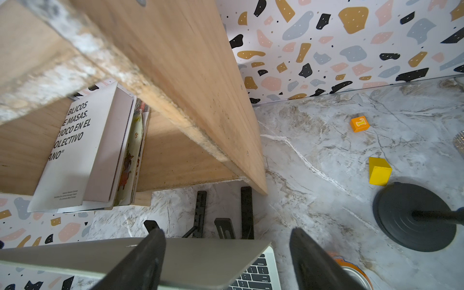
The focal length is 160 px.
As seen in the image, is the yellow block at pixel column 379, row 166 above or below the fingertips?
above
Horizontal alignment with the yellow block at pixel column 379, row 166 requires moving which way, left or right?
right
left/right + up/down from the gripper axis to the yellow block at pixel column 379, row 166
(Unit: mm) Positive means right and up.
315, -105
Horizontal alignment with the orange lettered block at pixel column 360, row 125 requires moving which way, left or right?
right
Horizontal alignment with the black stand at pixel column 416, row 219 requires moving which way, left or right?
right
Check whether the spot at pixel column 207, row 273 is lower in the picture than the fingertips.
yes
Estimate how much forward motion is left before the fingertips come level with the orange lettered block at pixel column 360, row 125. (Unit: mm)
309
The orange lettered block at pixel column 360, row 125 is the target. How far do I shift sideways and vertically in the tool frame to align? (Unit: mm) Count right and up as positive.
314, -49
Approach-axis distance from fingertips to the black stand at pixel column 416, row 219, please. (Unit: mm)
148
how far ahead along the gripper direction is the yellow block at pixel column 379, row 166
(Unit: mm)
226
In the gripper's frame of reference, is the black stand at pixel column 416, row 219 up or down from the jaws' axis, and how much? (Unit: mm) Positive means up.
-158
